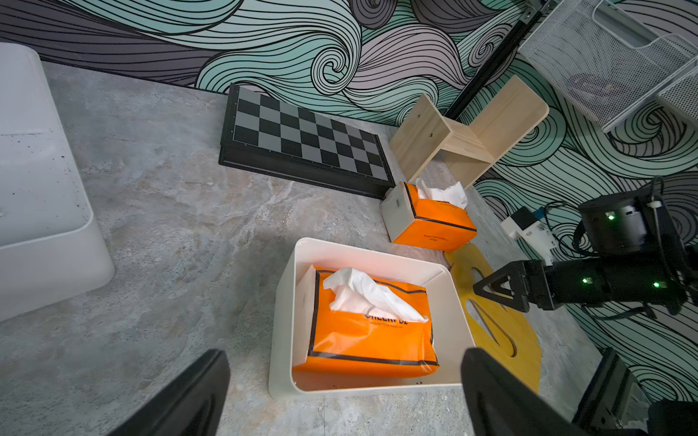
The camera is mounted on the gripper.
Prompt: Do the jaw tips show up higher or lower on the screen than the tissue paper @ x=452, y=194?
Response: The jaw tips are lower in the picture.

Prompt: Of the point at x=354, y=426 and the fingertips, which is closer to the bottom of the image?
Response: The point at x=354, y=426 is nearer the bottom of the image than the fingertips.

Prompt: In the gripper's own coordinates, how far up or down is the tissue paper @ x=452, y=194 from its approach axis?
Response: Move 0.071 meters down.

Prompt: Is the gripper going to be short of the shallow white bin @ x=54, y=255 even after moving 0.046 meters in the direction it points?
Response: Yep

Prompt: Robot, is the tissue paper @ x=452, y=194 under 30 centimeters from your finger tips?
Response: Nope

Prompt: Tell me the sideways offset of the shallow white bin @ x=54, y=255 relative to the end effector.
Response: My estimate is 0.207 meters to the left.

